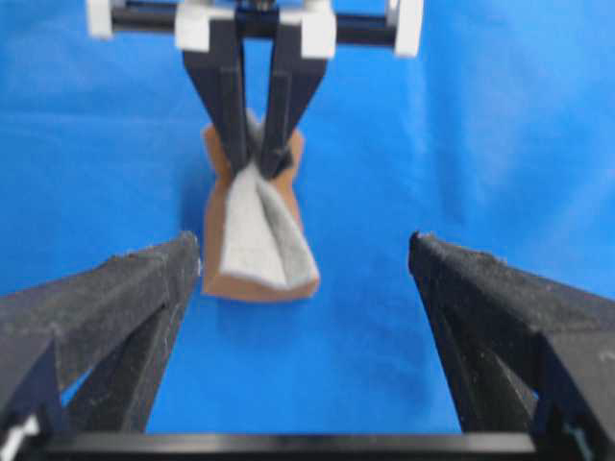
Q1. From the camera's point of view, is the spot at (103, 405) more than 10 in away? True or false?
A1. False.

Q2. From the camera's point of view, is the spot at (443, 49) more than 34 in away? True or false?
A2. False.

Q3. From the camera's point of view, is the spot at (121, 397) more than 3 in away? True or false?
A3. True.

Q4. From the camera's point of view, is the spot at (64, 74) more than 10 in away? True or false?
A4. True.

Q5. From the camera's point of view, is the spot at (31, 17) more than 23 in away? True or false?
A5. False.

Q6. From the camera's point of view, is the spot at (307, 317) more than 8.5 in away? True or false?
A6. True.

